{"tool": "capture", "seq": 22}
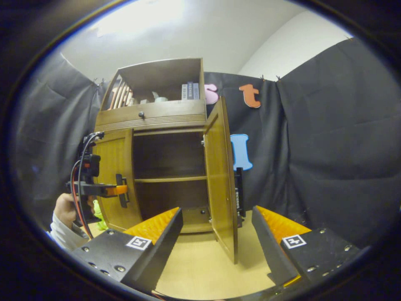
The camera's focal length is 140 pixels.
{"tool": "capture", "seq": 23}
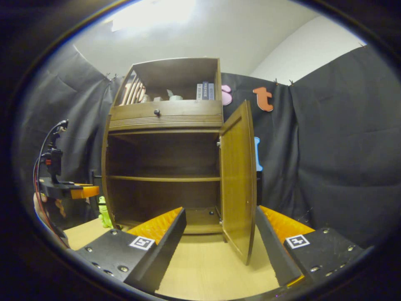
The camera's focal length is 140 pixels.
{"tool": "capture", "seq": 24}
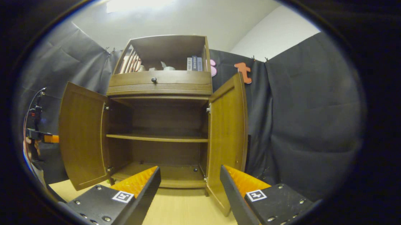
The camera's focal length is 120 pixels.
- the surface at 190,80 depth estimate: 21.2 inches
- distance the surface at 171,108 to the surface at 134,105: 10.6 inches
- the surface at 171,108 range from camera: 32.4 inches
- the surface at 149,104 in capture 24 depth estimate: 25.5 inches
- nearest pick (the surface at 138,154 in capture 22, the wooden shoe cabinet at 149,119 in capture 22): the wooden shoe cabinet at 149,119 in capture 22
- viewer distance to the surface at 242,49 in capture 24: 66.3 inches
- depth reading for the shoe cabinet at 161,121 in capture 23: 20.8 inches
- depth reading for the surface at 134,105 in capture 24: 26.1 inches
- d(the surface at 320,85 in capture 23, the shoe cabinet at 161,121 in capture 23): 43.9 inches
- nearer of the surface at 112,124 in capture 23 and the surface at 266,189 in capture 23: the surface at 112,124 in capture 23
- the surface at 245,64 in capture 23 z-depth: 70.8 inches
